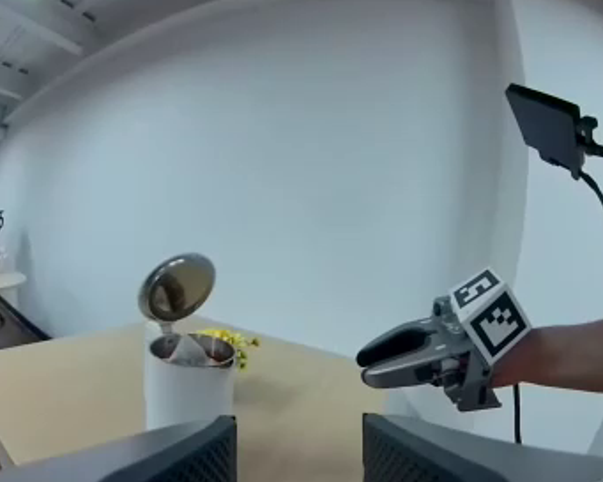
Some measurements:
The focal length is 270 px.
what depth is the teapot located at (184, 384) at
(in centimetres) about 29.2 centimetres
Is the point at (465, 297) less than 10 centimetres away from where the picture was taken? nope
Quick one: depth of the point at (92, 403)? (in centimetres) about 42.2 centimetres
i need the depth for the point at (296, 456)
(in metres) about 0.404 metres
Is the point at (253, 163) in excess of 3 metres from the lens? nope
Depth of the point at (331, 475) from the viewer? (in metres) about 0.360 metres
